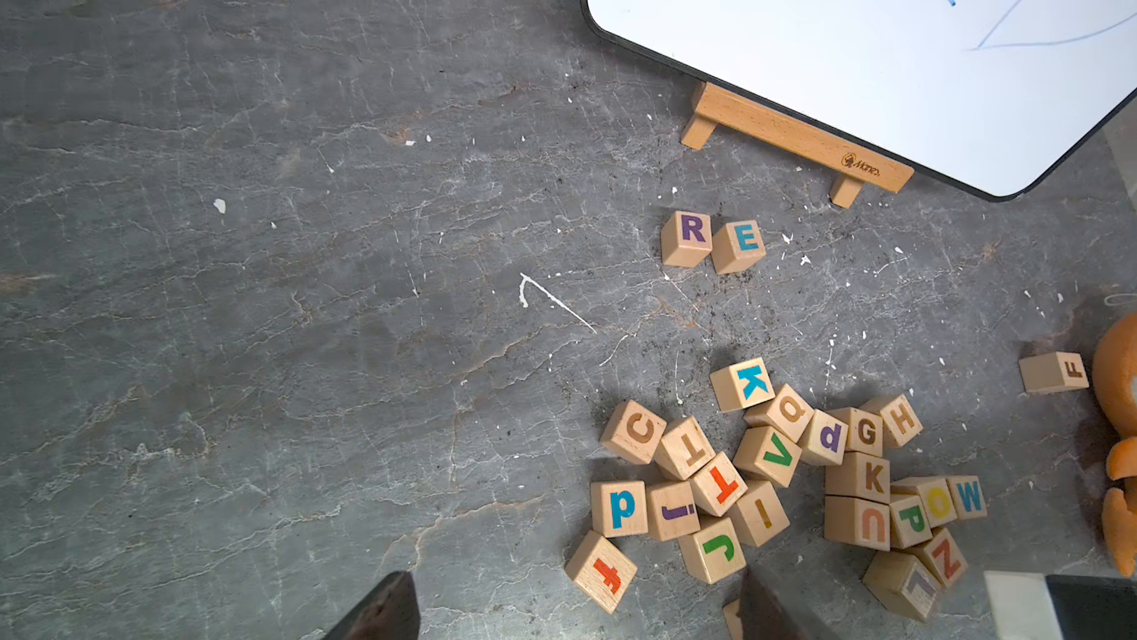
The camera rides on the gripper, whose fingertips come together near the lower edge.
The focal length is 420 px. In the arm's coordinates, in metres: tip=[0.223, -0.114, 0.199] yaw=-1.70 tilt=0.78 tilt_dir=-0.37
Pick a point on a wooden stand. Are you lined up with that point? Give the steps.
Wooden stand: pixel (719, 105)
Going straight down, the gripper lands at: (512, 530)
Gap right in the image ≈ 0.143 m
Gap up in the image ≈ 0.289 m
Image right, in the arm's axes = (cos(yaw), sin(yaw)) = (cos(-1.70), sin(-1.70)) = (-0.129, -0.992)
Image up, in the arm's axes = (-sin(yaw), cos(yaw)) = (0.992, -0.129)
Move = gap right × image right + gap up × image up = 0.143 × (-0.129, -0.992) + 0.289 × (0.992, -0.129) = (0.268, -0.179) m
Target = tip + move = (0.223, -0.114) + (0.268, -0.179) = (0.491, -0.293) m
Distance to move = √(0.268² + (-0.179)²) = 0.322 m
Lined up (within 0.02 m)? 0.322 ≥ 0.02, so no
